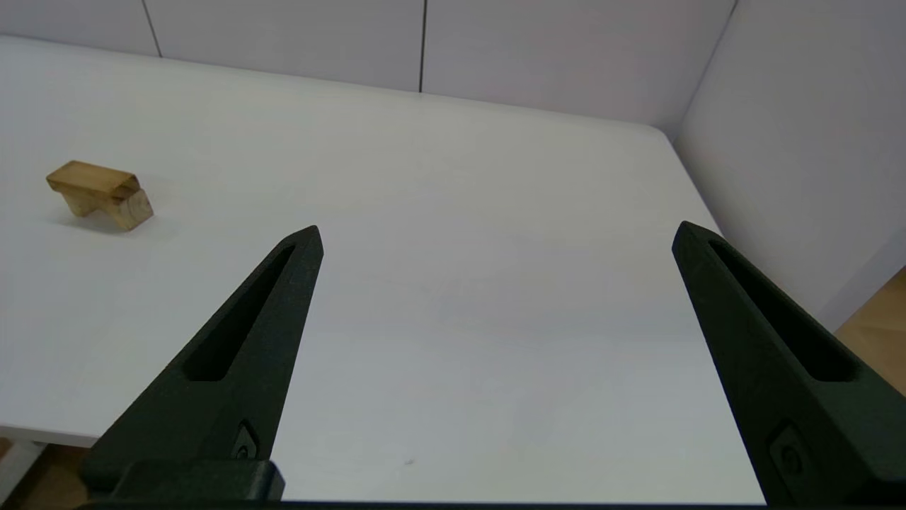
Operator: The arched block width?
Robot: 37 mm
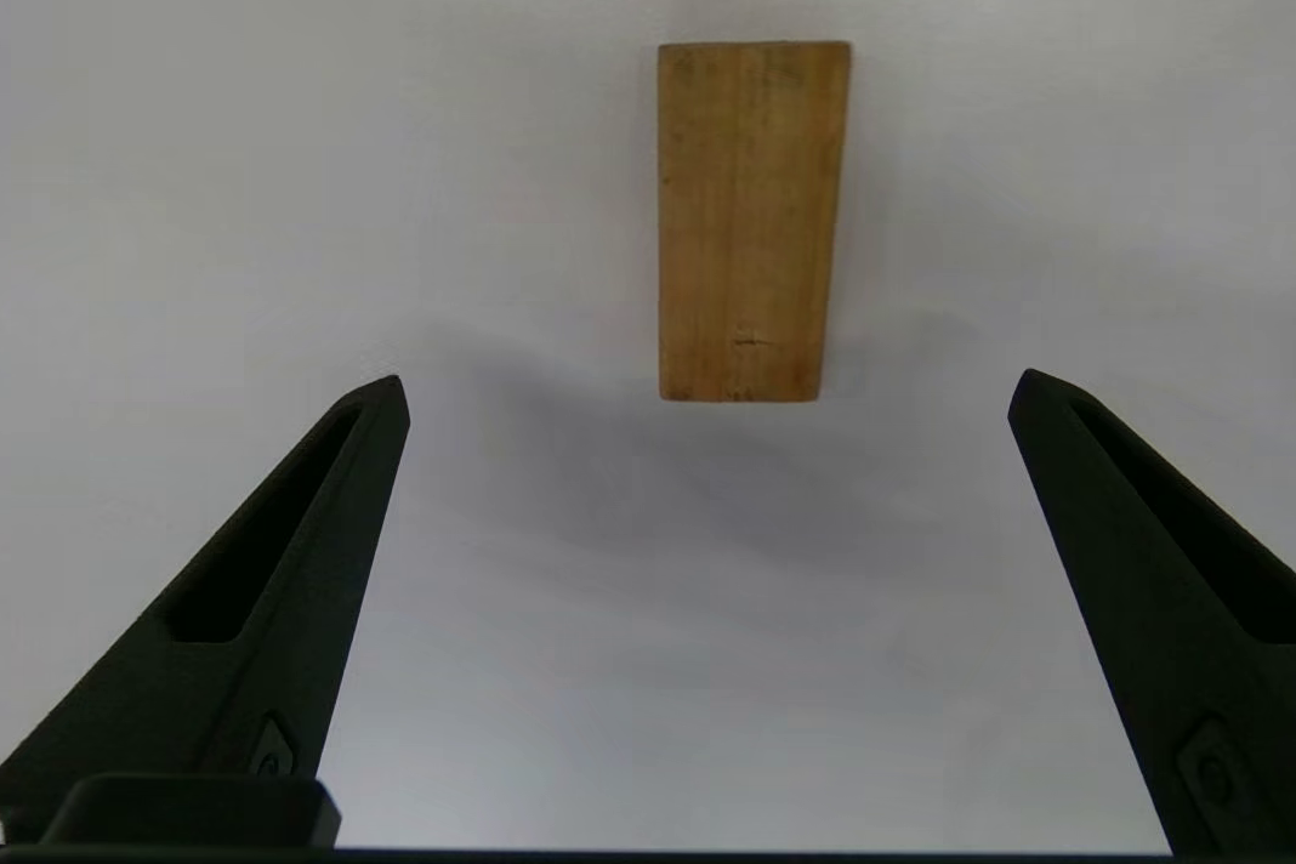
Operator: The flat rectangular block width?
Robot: 28 mm
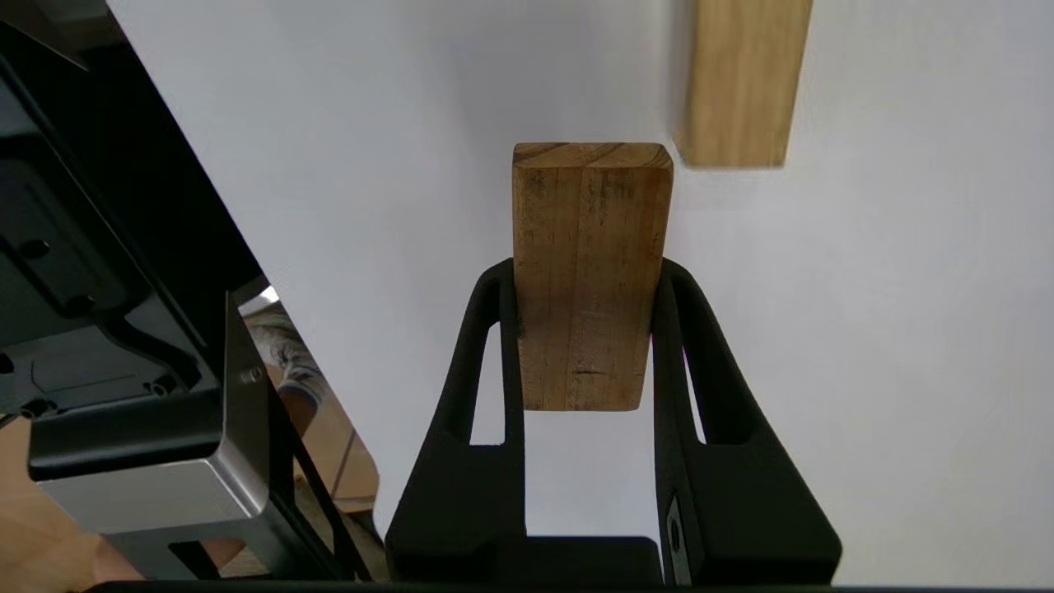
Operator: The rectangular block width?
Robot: 32 mm
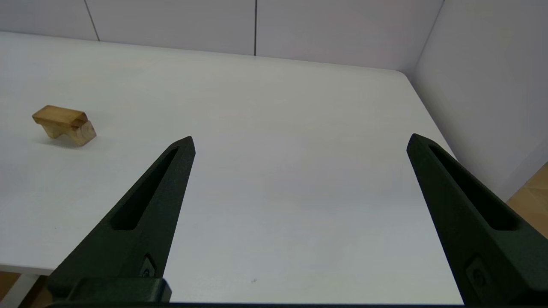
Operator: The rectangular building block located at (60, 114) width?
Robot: 40 mm
